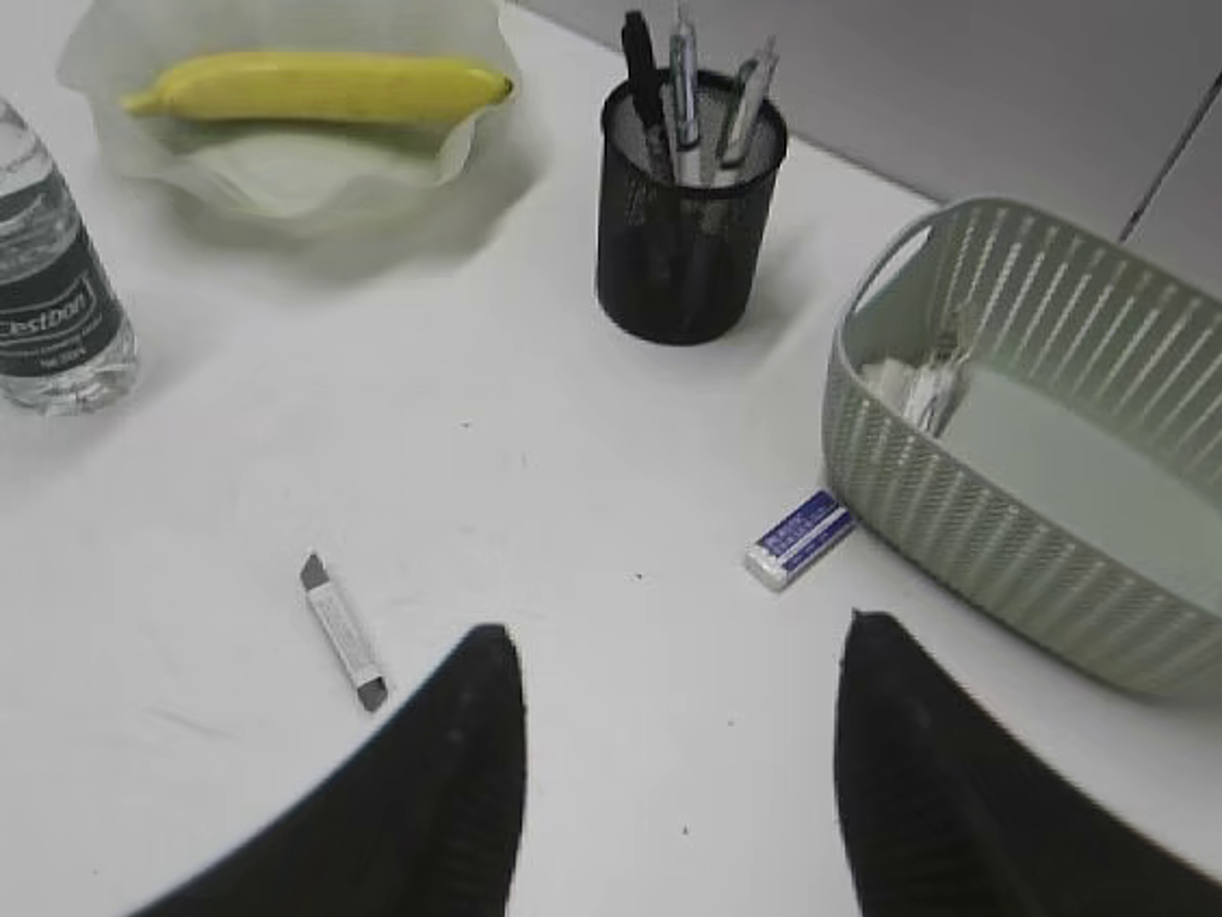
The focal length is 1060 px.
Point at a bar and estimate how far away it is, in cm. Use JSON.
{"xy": [343, 627], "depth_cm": 39.9}
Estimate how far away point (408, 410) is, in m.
0.47
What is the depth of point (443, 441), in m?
0.46
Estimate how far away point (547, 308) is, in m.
0.51
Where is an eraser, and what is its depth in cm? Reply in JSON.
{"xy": [798, 540], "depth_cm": 44.0}
